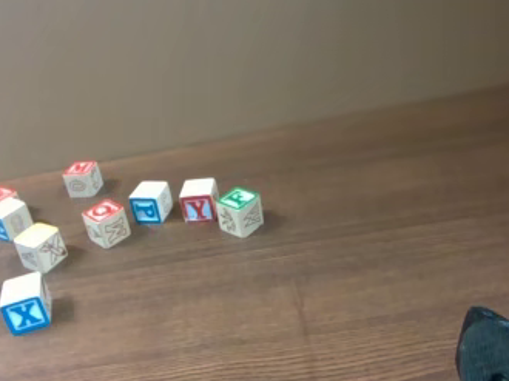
<question>What is the current distance between the fingertips and the red-faced cube at <199, 192>? Roughly is fine. Write numbers in words.</question>
<answer>Thirty-seven centimetres</answer>
<question>Are the gripper fingertips closer than 20 centimetres to the blue-print cube at <25, 296>?</question>
<answer>No</answer>
